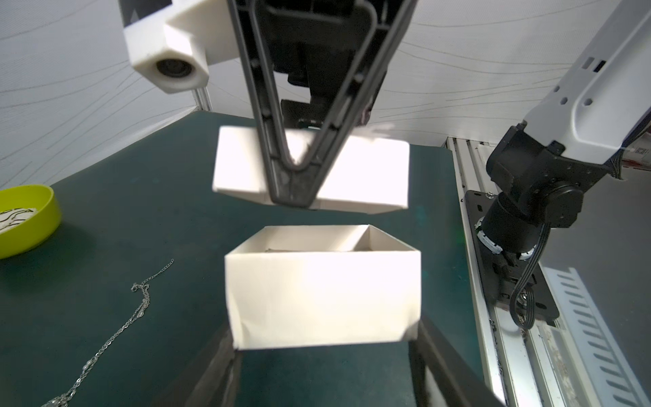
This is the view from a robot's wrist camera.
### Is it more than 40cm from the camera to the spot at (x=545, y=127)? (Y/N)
N

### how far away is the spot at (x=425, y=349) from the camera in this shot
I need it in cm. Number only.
7.2

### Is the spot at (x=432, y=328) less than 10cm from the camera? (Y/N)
Y

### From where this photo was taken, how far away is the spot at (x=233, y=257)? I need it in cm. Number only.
7.2

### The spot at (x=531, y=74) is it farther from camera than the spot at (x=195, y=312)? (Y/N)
Y

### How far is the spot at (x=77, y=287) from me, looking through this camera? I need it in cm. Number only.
28.0

